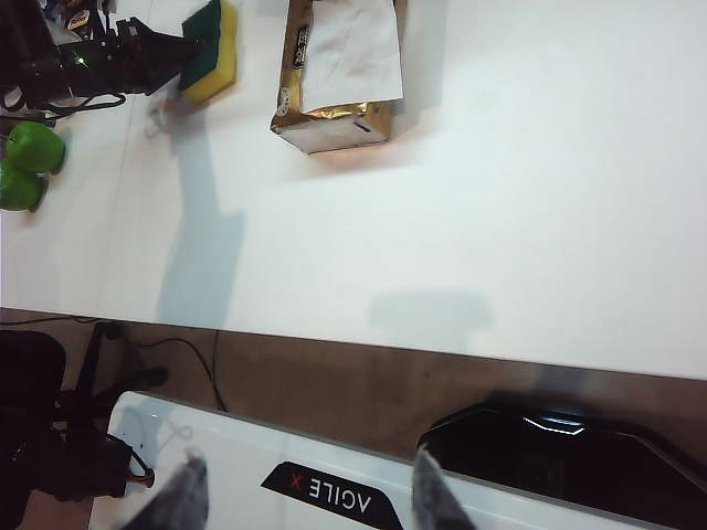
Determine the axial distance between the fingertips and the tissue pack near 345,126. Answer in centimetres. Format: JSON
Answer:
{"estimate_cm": 35.5}
